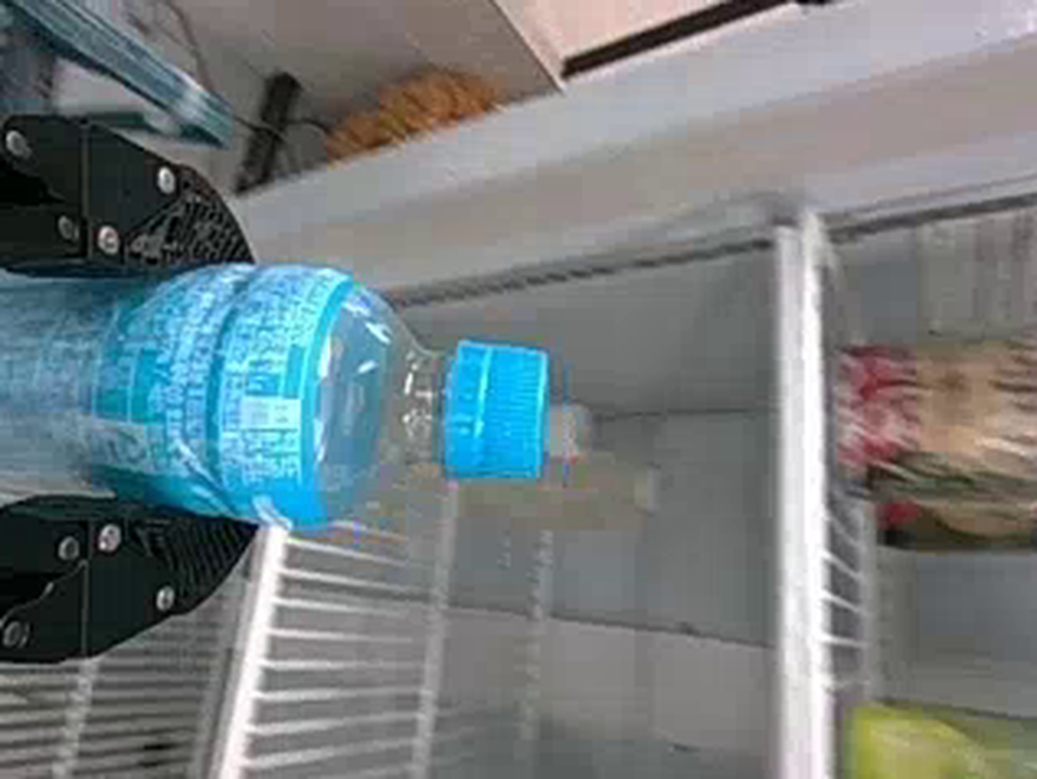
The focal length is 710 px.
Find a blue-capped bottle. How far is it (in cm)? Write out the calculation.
Location: (224, 391)
Endpoints: (209, 512), (227, 267)
Size in pixels = √((227 − 209)² + (512 − 267)²) = 246 px
Real size ≈ 5.2 cm
Depth = focal length × real size / size in pixels = 710 × 5.2 / 246 = 15.0 cm
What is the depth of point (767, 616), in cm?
57.0
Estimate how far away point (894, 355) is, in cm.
28.2
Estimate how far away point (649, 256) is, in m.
0.37
